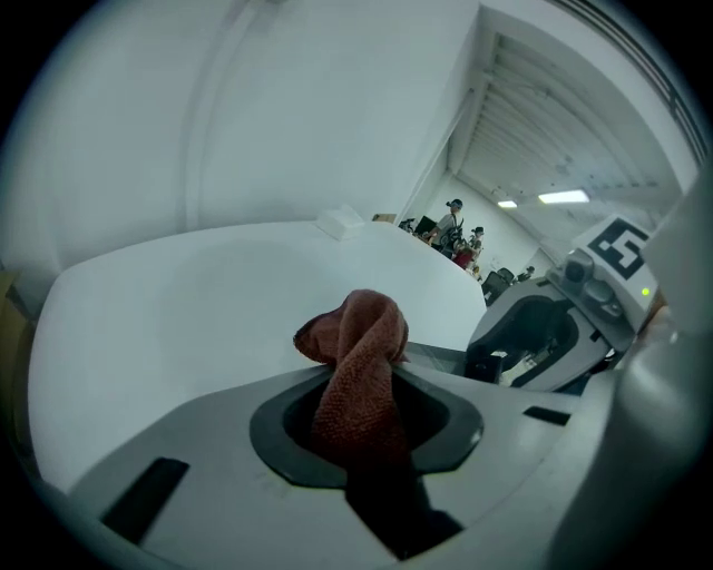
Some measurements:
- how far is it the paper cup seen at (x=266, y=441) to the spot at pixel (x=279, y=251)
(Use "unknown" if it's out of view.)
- unknown
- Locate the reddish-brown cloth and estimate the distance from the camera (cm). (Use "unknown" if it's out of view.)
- (x=359, y=354), 8.5 centimetres
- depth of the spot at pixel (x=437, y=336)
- Somewhere near 28.8 centimetres.
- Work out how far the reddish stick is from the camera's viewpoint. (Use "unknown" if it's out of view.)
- unknown
